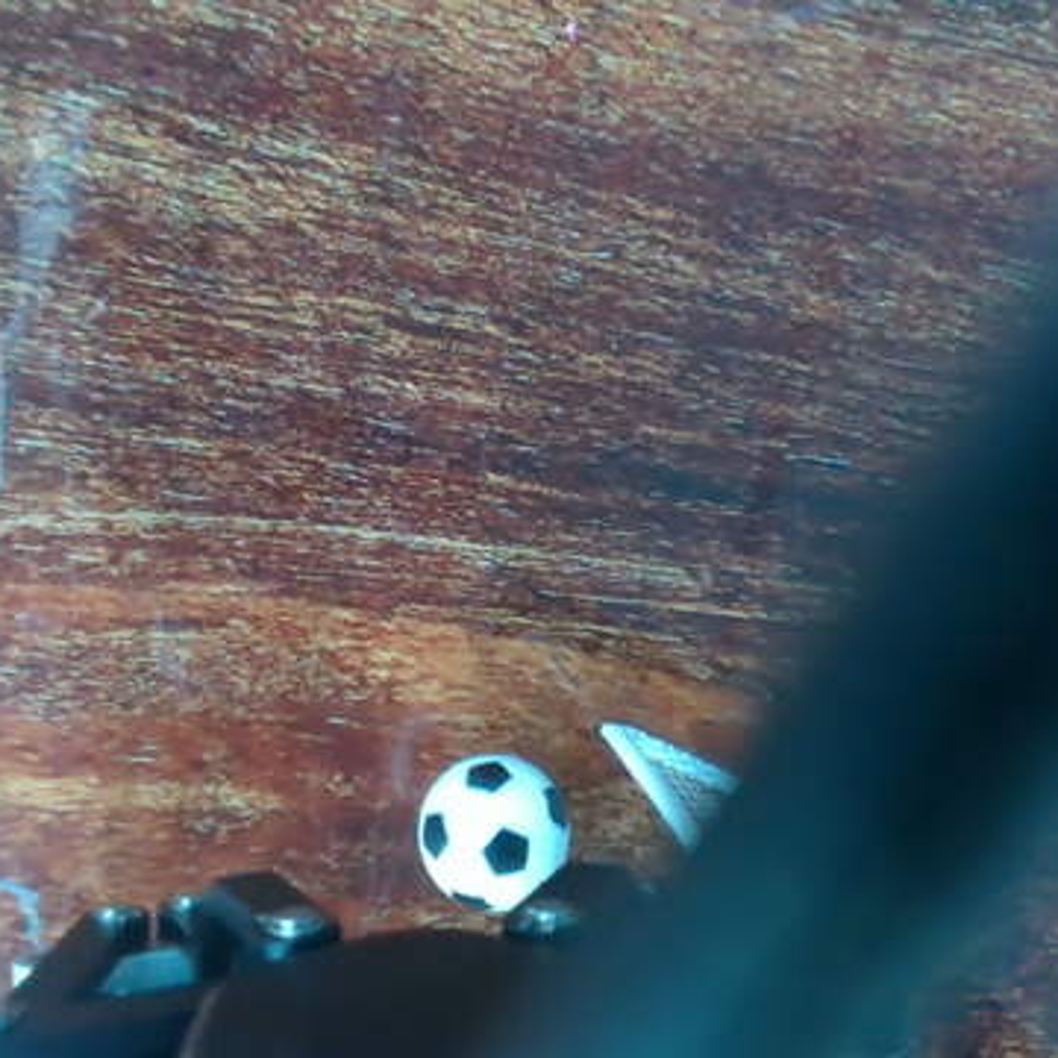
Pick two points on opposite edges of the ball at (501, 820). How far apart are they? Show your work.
Physical size ≈ 3.5 cm
Edge pixels: (436, 886), (546, 775)
Size in pixels = √((546 - 436)² + (886 - 775)²) = 156 px
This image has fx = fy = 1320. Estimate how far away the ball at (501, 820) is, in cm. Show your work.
Depth = focal length × physical size / size in pixels = 1320 × 3.5 / 156 = 29.6 cm
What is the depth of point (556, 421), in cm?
30.9
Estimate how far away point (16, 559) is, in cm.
29.0
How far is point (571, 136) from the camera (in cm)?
29.1
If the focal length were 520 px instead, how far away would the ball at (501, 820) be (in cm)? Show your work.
Depth = focal length × physical size / size in pixels = 520 × 3.5 / 156 = 11.7 cm
